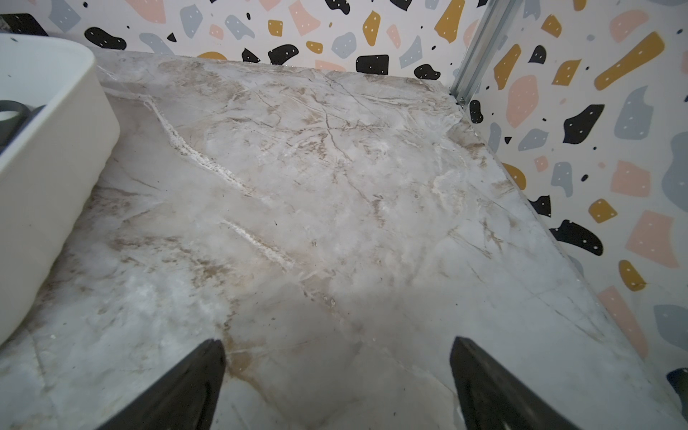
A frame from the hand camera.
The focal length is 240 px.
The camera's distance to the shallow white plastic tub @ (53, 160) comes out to 154 mm.
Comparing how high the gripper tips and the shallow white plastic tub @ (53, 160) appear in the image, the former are lower.
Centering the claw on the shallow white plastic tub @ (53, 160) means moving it 183 mm to the left and 48 mm up.
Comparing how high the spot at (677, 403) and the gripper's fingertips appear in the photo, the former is lower.
